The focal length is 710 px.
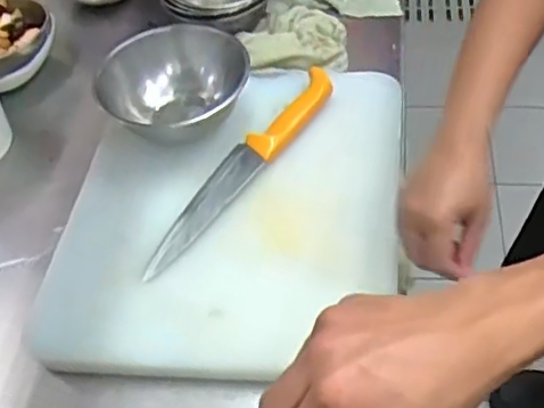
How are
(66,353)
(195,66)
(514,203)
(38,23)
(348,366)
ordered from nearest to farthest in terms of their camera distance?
(348,366), (66,353), (195,66), (38,23), (514,203)

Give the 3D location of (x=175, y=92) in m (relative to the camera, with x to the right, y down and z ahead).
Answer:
(-0.113, -0.131, 0.838)

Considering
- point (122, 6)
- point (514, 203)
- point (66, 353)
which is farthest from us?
point (514, 203)

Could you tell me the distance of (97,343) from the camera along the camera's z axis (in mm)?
634

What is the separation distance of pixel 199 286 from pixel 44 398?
0.574 feet

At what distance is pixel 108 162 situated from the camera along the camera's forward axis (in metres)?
0.774

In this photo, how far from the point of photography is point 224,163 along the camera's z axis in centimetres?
76.1

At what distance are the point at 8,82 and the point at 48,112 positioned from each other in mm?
68

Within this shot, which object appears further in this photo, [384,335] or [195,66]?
[195,66]

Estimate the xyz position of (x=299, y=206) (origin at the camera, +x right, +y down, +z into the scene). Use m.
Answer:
(0.029, 0.003, 0.731)

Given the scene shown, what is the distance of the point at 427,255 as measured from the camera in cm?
59.9

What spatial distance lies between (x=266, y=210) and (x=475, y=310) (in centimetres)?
40.3

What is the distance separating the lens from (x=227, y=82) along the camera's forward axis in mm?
819

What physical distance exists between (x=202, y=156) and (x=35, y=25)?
34.8 cm

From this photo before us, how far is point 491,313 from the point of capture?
340 mm

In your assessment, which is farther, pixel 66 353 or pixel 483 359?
pixel 66 353

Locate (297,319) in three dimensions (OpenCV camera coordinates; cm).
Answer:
(2.4, 10.6, 65.0)

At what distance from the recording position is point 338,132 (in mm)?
767

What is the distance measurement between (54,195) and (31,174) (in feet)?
0.160

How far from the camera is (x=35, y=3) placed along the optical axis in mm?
963

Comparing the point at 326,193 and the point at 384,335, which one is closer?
the point at 384,335

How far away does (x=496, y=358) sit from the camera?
0.329m

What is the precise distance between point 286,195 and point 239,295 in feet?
0.423
